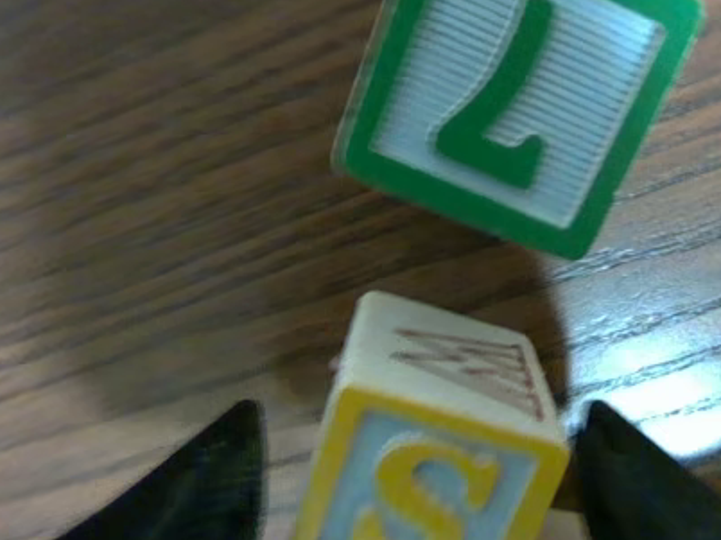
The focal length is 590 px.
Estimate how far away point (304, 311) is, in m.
0.100
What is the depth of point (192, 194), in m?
0.096
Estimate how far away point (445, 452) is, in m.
0.072
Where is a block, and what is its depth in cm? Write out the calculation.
Pixel: (440, 452)
Edges: (325, 417), (560, 477)
Span in the image = √((560 − 325)² + (477 − 417)²) = 243 px
Real span ≈ 3.0 cm
Distance = focal length × real span / span in the image = 590 × 3.0 / 243 = 7.3 cm
